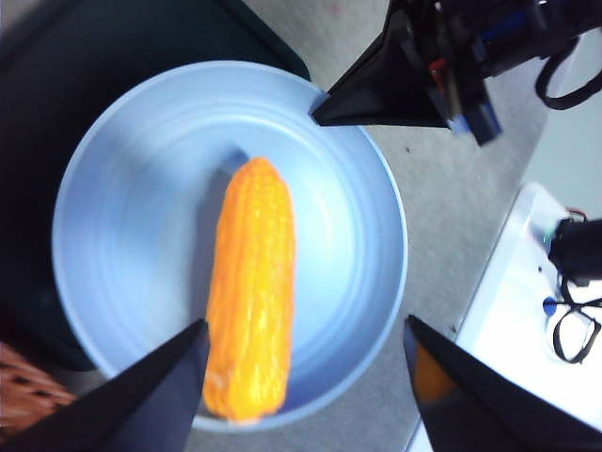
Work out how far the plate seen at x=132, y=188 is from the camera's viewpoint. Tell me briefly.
247 millimetres.
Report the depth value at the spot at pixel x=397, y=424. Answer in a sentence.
It's roughly 349 millimetres from the lens.
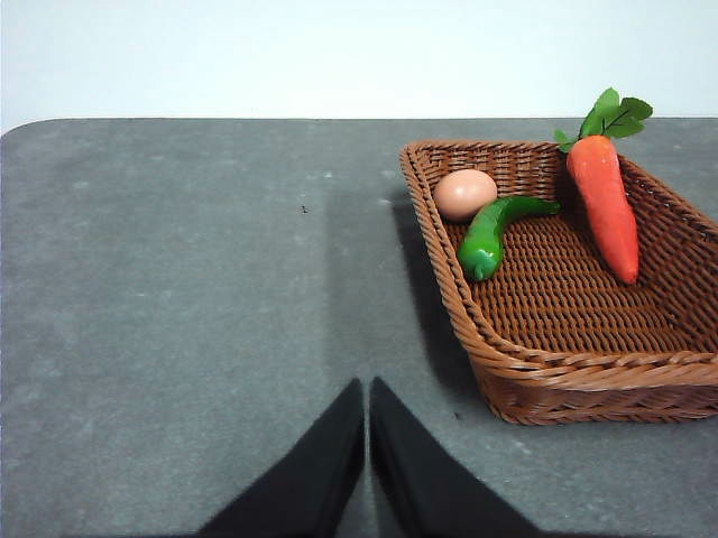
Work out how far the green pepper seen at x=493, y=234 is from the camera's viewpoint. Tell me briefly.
365 millimetres.
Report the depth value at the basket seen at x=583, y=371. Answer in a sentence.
It's roughly 216 millimetres from the lens.
